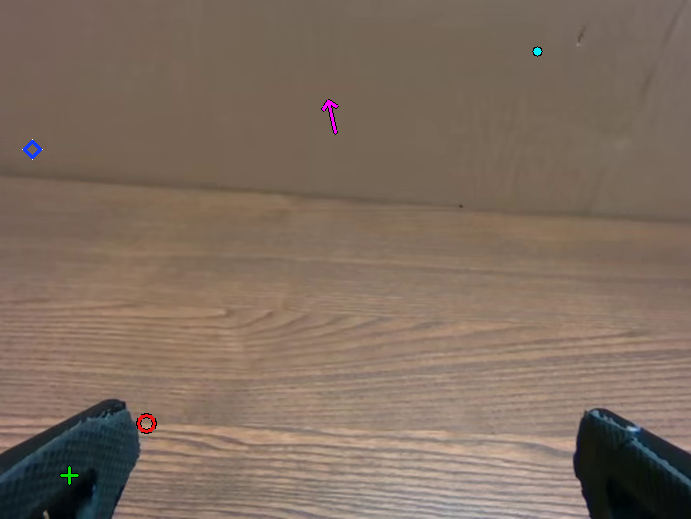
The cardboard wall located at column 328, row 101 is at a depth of 0.549m.
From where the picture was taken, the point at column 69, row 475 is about 0.076m away.
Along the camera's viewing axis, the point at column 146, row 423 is 0.294m out.
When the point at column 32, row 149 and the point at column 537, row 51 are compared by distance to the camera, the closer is the point at column 537, row 51.
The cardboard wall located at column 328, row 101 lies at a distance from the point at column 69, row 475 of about 0.522m.
